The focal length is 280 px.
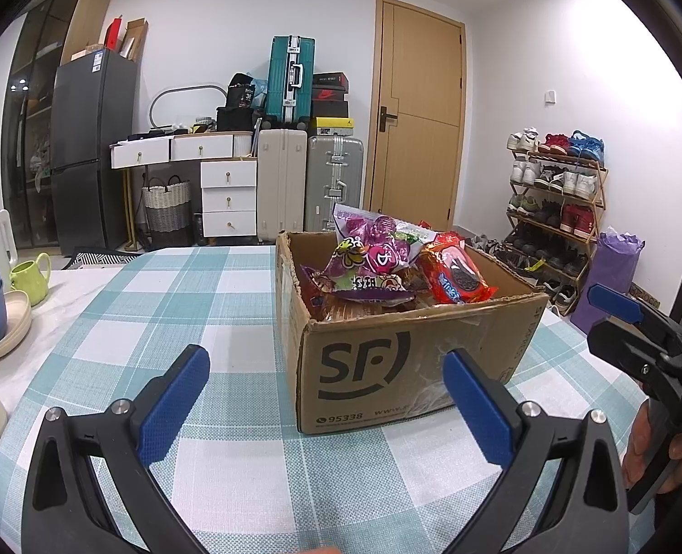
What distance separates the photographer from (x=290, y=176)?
1589 mm

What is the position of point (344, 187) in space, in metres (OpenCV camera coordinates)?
(0.024, -0.552, 1.679)

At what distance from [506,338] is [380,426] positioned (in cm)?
11.7

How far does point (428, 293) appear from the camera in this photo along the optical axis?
0.233 meters

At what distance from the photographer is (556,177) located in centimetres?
114.2

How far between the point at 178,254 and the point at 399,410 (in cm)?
45.9

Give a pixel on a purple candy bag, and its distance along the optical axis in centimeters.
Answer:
[370,263], 19.9 centimeters

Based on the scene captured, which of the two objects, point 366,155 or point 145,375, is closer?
point 145,375

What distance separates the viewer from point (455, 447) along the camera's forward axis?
173mm

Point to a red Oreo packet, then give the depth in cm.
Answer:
[457,272], 21.7 cm

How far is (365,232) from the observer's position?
0.217m

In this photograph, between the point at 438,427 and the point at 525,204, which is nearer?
the point at 438,427

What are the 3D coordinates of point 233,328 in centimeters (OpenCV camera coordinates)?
(-11.7, 5.7, 28.6)

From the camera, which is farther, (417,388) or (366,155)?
(366,155)

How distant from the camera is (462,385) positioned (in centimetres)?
9.7

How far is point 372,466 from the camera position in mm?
159

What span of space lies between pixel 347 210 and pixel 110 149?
6.483 ft

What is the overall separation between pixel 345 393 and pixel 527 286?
0.578ft

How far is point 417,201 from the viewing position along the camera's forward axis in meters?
2.412
